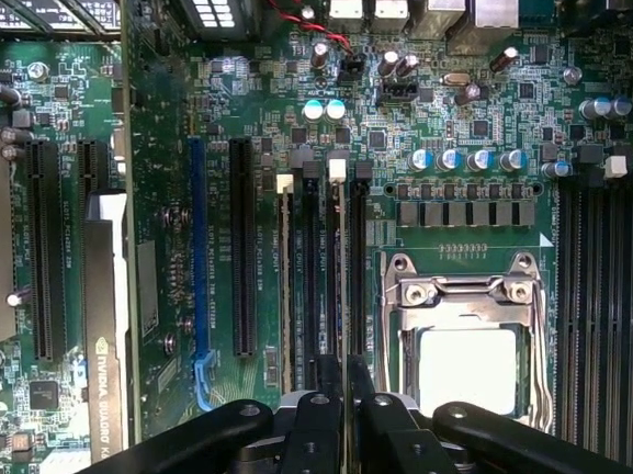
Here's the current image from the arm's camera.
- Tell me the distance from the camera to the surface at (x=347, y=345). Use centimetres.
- 18.5 cm.
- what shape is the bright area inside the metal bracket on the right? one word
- Square
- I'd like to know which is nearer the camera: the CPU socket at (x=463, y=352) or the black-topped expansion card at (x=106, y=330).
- The black-topped expansion card.
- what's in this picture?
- A top-down view of a green computer motherboard with memory slots, an Nvidia Quadro card and a CPU socket, with a black gripper reaching in from the bottom.
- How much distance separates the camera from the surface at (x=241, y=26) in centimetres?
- 16.8 cm.
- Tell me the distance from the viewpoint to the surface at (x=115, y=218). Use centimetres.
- 11.4 cm.
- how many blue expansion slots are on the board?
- There is one blue slot.
